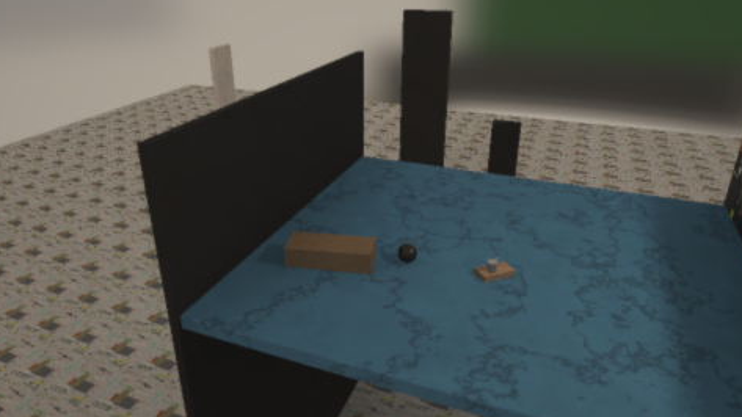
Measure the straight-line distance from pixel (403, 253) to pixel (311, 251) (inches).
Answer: 7.7 in.
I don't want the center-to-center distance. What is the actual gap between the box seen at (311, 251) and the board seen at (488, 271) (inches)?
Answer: 8.4 in.
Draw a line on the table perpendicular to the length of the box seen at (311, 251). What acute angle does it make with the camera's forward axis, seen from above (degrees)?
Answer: 8 deg.
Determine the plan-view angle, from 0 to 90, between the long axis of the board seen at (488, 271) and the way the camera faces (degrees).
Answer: 68 deg.
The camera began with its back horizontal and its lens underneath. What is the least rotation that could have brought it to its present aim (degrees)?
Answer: 64 deg.
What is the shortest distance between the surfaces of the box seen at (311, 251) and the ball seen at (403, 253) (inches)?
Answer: 2.0 in.
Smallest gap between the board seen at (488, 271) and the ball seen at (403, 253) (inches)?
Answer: 4.9 in.
